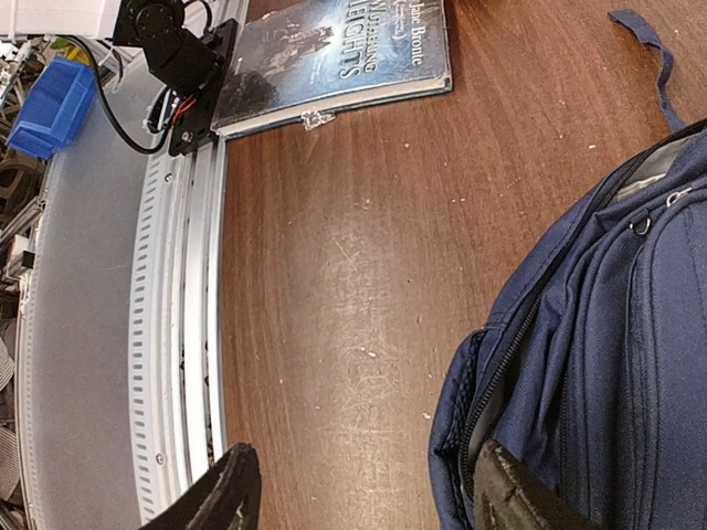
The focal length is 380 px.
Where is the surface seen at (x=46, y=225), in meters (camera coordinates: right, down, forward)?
(-0.561, -0.066, 0.510)

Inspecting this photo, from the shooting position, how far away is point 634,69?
194 millimetres

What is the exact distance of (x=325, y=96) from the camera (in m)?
0.269

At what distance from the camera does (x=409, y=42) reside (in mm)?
250

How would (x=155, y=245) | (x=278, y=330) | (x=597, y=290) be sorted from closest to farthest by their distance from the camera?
(x=597, y=290), (x=278, y=330), (x=155, y=245)

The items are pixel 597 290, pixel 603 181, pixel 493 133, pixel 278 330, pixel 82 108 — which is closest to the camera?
pixel 597 290

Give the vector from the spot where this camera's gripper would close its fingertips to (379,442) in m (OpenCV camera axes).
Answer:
(0.011, 0.054, 0.117)

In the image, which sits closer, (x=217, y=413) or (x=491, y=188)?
(x=491, y=188)

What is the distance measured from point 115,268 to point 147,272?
0.232 ft

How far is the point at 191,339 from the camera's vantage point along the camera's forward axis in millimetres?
289

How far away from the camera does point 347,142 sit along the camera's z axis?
0.274 metres

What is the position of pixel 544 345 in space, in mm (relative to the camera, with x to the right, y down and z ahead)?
(76, 34, 138)

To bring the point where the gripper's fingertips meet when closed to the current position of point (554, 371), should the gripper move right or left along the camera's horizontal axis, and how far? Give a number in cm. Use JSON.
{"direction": "right", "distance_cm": 7.8}

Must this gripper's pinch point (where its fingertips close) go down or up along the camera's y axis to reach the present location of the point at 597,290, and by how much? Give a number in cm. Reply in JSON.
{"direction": "up", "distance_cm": 4.2}

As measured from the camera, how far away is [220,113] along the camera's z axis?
31.8 centimetres

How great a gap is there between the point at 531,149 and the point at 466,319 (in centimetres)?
11.6

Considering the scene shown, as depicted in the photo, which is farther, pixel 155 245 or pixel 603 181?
pixel 155 245

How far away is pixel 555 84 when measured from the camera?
21.8cm

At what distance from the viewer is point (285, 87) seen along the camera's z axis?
0.289 meters

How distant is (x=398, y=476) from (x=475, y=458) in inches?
3.23

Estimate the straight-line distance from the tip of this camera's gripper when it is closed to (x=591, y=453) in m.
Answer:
0.098

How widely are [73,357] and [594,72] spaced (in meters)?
0.612

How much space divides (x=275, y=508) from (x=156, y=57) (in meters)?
0.406

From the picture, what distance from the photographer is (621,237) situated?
141 mm

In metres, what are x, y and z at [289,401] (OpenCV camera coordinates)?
(-0.047, 0.094, 0.240)

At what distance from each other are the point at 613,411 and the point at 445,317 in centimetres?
11.1
